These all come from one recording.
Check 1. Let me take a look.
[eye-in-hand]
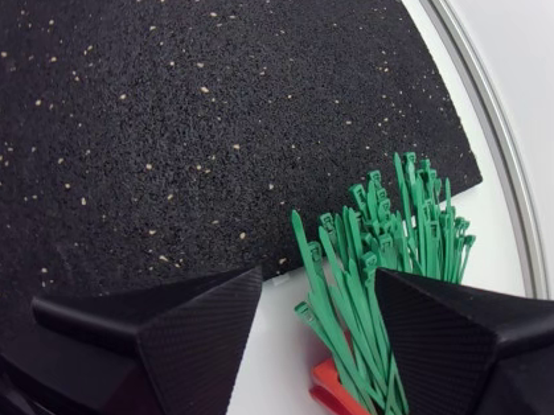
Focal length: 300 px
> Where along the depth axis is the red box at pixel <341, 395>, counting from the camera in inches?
It's 6.3 inches away.
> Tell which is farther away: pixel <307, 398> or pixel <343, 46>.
Farther: pixel <343, 46>
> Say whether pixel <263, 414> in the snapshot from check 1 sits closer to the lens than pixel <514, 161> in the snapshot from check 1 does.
yes
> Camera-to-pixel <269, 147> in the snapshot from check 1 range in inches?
9.9 inches.
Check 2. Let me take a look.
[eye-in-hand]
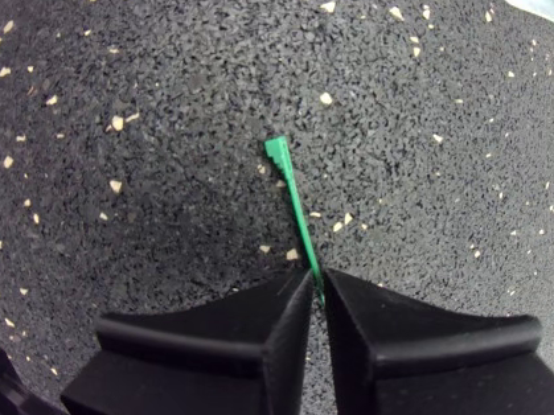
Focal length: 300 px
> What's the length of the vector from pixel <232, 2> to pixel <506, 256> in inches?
Around 7.5 inches, point to point.
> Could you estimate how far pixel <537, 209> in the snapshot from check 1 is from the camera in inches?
Somewhere near 14.2 inches.
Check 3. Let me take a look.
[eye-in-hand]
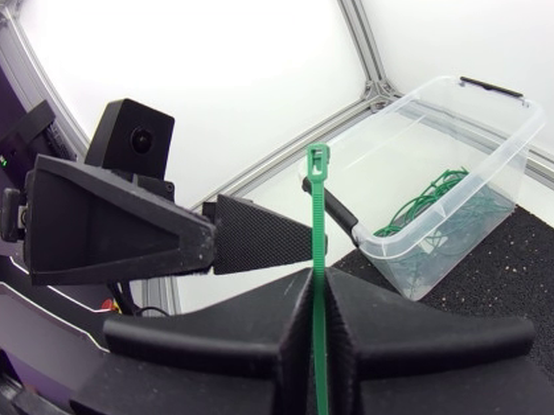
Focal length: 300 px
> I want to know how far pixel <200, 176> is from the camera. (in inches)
Depth: 29.1 inches.
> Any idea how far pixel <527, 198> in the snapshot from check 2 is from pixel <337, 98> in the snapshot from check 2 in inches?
About 5.4 inches, straight-line.
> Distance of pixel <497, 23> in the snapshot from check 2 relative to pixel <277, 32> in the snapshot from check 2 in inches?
approx 5.2 inches
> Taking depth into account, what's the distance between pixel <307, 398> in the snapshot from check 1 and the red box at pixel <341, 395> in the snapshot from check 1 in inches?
That's roughly 3.9 inches.
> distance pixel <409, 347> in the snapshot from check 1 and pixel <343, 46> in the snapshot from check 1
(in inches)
12.4 inches
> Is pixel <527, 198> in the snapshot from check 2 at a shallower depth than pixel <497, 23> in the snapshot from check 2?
no
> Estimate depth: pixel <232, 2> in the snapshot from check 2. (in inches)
About 3.6 inches.
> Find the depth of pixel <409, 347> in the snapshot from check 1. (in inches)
Roughly 3.3 inches.
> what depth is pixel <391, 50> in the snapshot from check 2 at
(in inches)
Around 4.2 inches.
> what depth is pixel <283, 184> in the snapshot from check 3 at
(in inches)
I'd say 28.3 inches.
